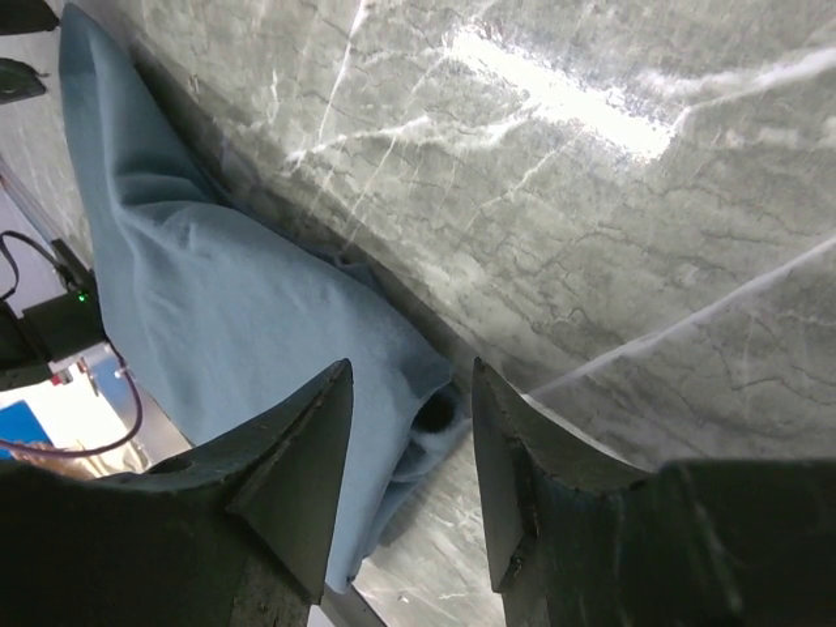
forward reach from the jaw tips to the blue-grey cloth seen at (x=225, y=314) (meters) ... 0.050
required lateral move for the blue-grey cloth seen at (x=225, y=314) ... left
